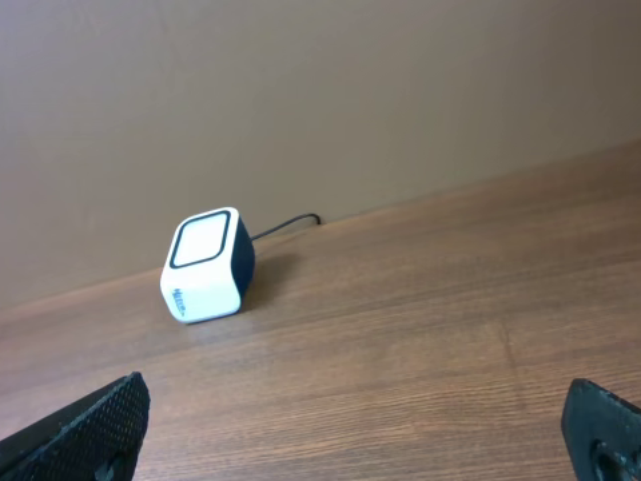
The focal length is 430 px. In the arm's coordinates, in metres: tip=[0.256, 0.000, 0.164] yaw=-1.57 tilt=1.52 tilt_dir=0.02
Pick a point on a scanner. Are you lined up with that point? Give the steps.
Scanner: at (210, 265)
Where the gripper would land if it went straight down: below the picture
Error right in the picture ≈ -0.206 m
Error up in the picture ≈ 0.340 m
Picture right, in the arm's axes = (cos(yaw), sin(yaw)) = (cos(-1.57), sin(-1.57)) = (0.001, -1.000)
Picture up, in the arm's axes = (-sin(yaw), cos(yaw)) = (1.000, 0.001)
Move = error right * picture right + error up * picture up = -0.206 * (0.001, -1.000) + 0.340 * (1.000, 0.001) = (0.340, 0.206) m
New position = tip + move = (0.256, 0.000) + (0.340, 0.206) = (0.596, 0.206) m
Length of the move = sqrt(0.340^2 + 0.206^2) = 0.398 m
Lined up (within 0.02 m)? 0.398 >= 0.02, so no
